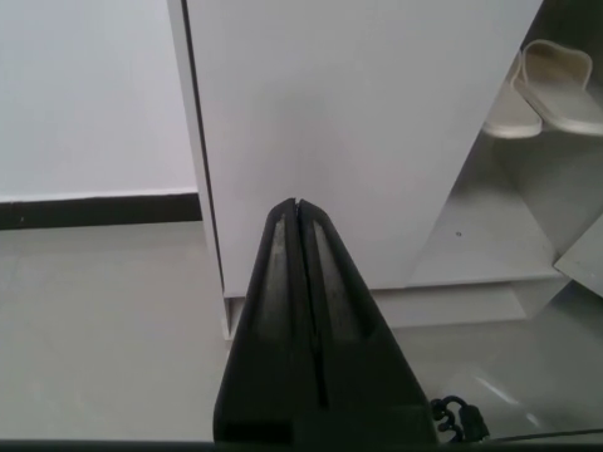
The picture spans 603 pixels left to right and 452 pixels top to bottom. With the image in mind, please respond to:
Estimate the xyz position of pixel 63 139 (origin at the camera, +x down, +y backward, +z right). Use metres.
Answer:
(-0.160, -0.725, -0.442)

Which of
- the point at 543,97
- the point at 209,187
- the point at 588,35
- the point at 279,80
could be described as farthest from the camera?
the point at 588,35

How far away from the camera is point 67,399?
661 mm

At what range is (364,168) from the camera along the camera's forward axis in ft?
1.486

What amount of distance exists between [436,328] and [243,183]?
0.548m

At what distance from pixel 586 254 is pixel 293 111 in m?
0.530

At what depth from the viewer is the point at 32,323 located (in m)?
0.739

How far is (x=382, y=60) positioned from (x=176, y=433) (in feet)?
1.935

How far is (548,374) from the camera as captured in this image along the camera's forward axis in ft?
2.550

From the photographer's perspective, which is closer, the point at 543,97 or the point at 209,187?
the point at 209,187

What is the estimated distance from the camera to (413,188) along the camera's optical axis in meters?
0.486

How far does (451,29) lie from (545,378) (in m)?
0.681

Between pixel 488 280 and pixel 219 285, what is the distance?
1.423 feet

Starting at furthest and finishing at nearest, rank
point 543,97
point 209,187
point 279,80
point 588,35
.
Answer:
point 588,35 > point 543,97 > point 209,187 > point 279,80

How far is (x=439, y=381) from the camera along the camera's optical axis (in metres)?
0.752

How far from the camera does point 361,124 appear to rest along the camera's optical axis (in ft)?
1.342

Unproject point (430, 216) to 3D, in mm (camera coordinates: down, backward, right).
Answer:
(-12, -527, 157)

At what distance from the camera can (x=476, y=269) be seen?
0.702 meters

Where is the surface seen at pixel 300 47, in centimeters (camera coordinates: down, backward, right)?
(-14.7, -34.1, -0.2)

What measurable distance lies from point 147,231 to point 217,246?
0.443 meters

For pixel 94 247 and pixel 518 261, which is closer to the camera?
pixel 518 261

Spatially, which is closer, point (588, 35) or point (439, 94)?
point (439, 94)

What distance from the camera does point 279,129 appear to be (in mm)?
401
